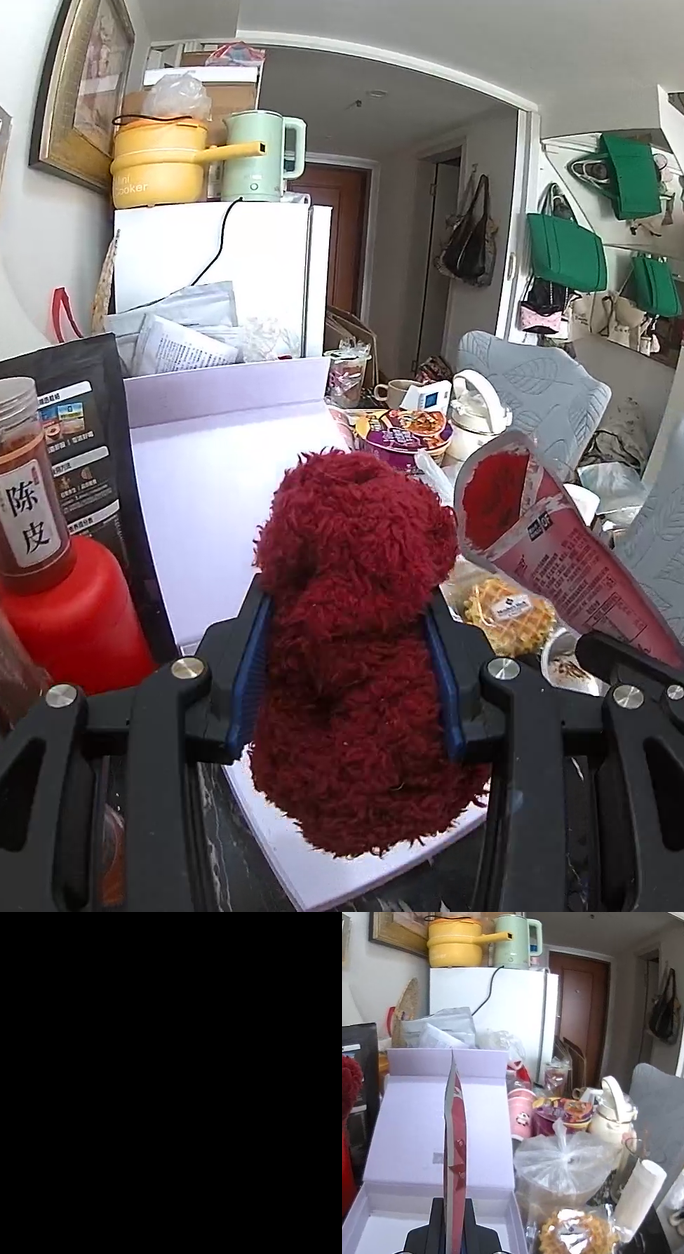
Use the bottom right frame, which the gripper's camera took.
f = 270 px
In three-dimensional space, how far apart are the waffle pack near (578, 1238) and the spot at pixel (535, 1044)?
My estimate is 842 millimetres.
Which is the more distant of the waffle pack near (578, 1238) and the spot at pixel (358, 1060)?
Farther: the spot at pixel (358, 1060)
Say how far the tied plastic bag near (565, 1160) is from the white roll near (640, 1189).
About 121 millimetres, straight-line.
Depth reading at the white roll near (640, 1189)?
It's 327 millimetres away.
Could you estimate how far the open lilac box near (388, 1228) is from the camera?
302 millimetres or so.
